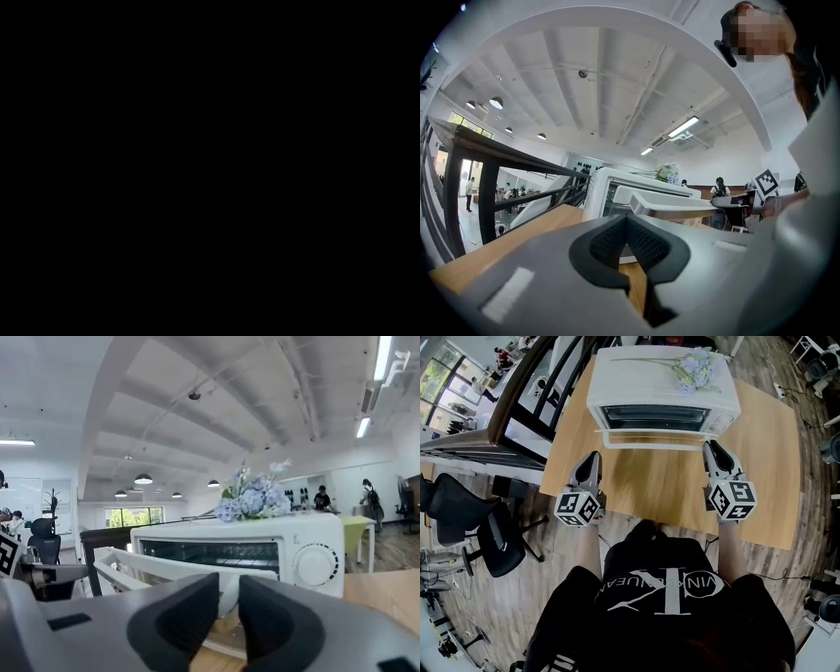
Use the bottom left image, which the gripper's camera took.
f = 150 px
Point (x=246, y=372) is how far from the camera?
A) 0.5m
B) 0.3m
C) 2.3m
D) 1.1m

C) 2.3m

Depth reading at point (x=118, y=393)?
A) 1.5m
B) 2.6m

B) 2.6m

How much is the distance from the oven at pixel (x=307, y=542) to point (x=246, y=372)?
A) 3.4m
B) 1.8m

A) 3.4m

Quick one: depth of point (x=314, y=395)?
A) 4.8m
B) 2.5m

B) 2.5m

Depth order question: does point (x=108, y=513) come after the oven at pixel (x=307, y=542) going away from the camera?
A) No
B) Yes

B) Yes

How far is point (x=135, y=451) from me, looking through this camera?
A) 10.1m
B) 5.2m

B) 5.2m

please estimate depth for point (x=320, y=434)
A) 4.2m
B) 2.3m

A) 4.2m

